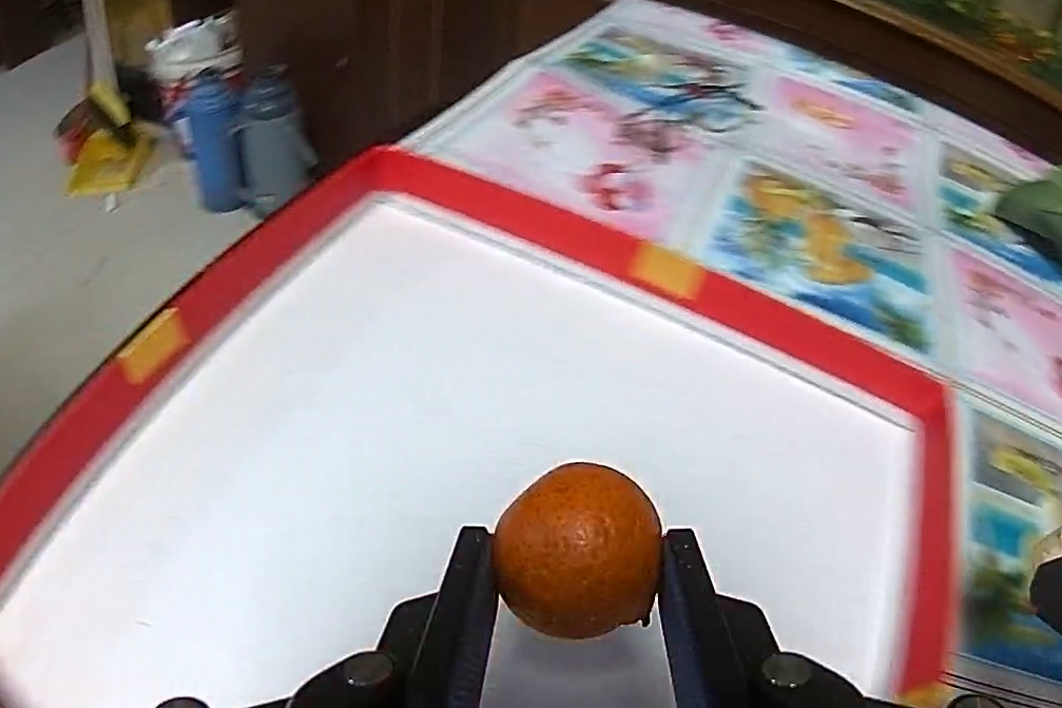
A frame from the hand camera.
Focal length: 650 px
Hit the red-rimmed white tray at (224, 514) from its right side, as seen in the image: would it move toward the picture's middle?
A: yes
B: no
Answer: B
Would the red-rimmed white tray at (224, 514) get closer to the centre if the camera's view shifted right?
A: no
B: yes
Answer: A
